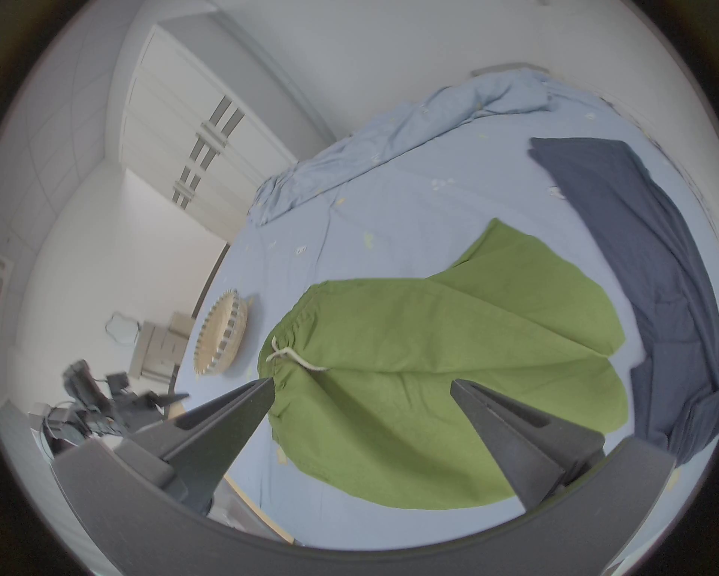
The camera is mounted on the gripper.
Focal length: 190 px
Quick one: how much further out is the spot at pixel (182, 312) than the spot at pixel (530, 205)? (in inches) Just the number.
88.9
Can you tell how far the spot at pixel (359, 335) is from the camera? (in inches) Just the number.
10.7
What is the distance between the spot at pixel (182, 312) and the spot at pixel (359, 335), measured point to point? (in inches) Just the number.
144.2
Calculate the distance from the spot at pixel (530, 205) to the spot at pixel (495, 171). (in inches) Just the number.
4.6
